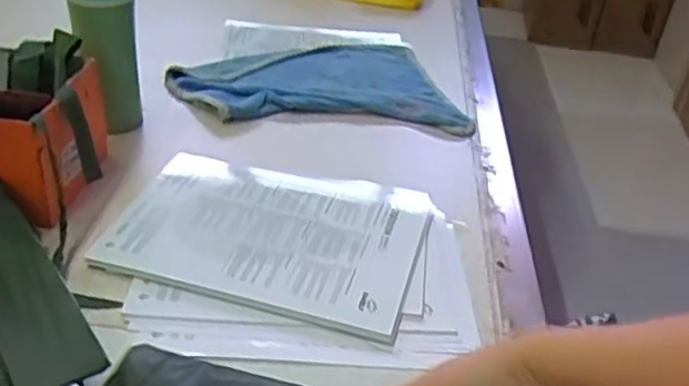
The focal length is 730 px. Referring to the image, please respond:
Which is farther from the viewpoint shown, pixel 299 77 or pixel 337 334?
pixel 299 77

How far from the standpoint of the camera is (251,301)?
2.052 feet

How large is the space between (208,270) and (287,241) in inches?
3.51

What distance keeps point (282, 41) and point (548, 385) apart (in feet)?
2.623

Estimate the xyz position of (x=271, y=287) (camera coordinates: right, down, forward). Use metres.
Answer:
(-0.064, 0.083, 0.638)

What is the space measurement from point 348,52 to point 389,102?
161mm

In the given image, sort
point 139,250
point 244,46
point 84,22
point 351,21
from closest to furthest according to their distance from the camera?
point 139,250, point 84,22, point 244,46, point 351,21

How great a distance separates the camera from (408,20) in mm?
1340

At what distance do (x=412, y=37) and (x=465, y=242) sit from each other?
0.707 meters

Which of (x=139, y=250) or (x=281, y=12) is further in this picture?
(x=281, y=12)

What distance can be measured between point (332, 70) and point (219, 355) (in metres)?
0.544

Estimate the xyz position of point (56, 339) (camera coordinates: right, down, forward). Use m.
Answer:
(-0.209, 0.106, 0.525)

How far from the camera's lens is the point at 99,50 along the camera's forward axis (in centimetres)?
80.8

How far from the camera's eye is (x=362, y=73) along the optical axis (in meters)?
1.034

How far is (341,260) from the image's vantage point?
26.57 inches

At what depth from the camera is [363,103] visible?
964 mm

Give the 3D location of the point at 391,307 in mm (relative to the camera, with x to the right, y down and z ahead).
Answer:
(40, 100, 631)

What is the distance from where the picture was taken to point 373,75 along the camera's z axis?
1040 millimetres

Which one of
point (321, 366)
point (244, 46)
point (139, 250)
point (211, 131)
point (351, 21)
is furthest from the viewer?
point (351, 21)

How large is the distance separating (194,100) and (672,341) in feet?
2.204

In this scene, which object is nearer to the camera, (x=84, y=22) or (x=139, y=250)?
(x=139, y=250)

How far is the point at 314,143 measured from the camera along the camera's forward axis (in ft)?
3.043

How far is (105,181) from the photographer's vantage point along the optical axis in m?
0.747
